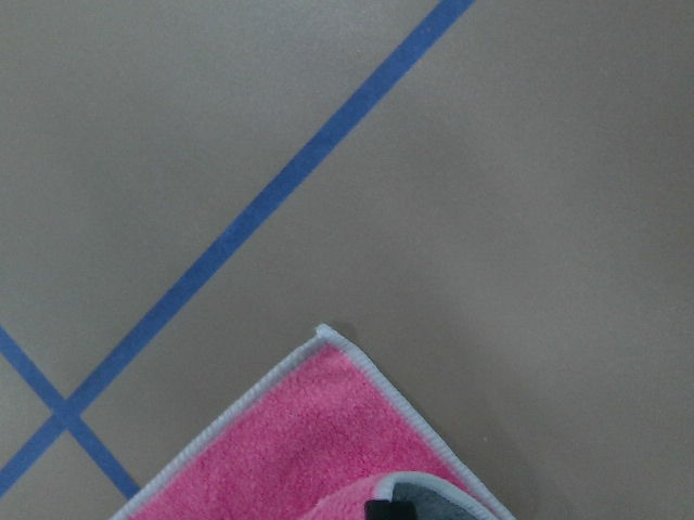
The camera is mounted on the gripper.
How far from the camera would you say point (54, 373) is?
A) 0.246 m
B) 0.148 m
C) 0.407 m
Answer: A
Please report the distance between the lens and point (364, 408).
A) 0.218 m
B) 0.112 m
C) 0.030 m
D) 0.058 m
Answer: A
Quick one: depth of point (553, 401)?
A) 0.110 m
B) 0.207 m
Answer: B
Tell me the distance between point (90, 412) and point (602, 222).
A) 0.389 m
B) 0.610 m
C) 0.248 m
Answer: C
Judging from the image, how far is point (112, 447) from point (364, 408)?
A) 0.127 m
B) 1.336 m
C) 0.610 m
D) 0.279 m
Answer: A
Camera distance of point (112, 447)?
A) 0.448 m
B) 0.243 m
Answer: B
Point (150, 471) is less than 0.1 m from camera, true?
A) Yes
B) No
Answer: B
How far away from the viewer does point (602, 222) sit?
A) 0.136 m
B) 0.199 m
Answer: B
